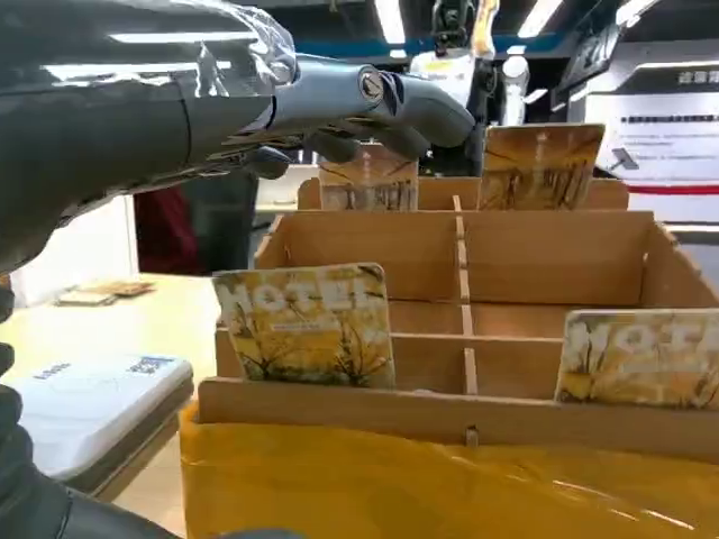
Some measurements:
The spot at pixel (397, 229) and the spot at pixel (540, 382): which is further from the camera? Of the spot at pixel (397, 229) and the spot at pixel (540, 382), the camera is farther from the spot at pixel (397, 229).
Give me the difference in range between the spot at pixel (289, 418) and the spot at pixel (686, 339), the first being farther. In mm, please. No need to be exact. The depth of the spot at pixel (289, 418) exceeds that of the spot at pixel (686, 339) by 23 mm.
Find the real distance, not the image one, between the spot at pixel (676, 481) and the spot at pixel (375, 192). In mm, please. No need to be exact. As the crow flies, the spot at pixel (676, 481) to the spot at pixel (375, 192) is 162 mm.
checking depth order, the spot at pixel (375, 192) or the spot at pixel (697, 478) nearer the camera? Weighing the spot at pixel (375, 192) against the spot at pixel (697, 478) for camera distance, the nearer is the spot at pixel (697, 478).
